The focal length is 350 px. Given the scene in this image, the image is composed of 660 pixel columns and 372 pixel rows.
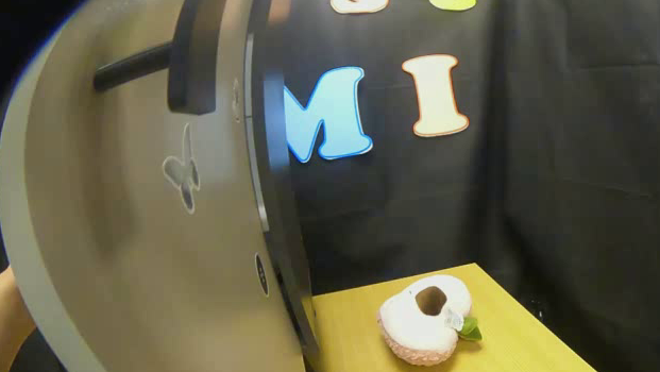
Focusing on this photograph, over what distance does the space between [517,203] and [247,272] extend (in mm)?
864

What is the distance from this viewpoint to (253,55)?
0.369 meters

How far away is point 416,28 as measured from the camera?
0.968 meters

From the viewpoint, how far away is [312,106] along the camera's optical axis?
3.139 feet

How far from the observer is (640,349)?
0.467 meters

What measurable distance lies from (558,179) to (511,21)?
2.072 feet

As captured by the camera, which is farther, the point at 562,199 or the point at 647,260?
the point at 562,199

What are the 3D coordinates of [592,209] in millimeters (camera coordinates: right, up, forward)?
(627, -37, 649)

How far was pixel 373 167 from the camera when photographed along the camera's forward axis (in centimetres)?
94.0

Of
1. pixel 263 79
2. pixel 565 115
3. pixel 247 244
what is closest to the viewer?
pixel 247 244

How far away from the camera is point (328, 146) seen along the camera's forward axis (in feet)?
3.109

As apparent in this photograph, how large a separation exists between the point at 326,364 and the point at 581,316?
0.692m

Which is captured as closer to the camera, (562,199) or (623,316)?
(623,316)

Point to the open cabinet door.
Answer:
[150, 301]

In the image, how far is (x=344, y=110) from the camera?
3.129 feet

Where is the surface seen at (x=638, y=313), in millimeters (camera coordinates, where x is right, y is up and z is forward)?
(702, -311, 493)

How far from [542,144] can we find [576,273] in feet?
1.385

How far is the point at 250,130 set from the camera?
38.7cm
